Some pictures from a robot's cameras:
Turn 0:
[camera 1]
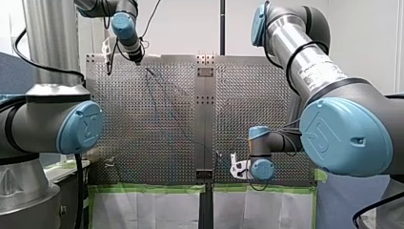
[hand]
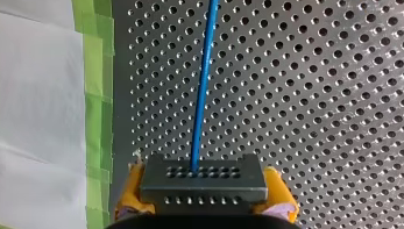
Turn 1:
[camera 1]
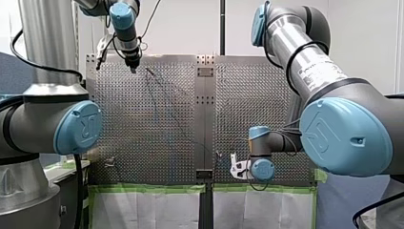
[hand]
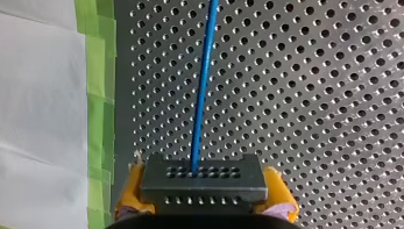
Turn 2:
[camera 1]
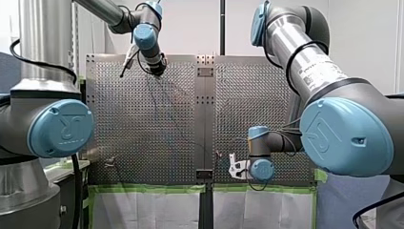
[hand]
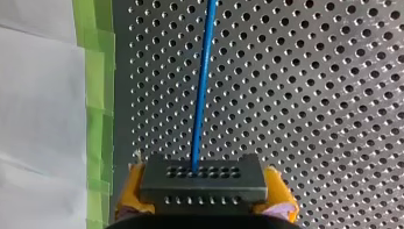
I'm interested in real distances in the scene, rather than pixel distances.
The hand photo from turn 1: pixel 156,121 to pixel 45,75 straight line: 6.6 in
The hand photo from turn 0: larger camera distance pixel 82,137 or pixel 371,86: pixel 82,137
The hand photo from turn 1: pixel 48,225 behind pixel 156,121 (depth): 7.1 in
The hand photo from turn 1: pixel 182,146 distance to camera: 18.8 in
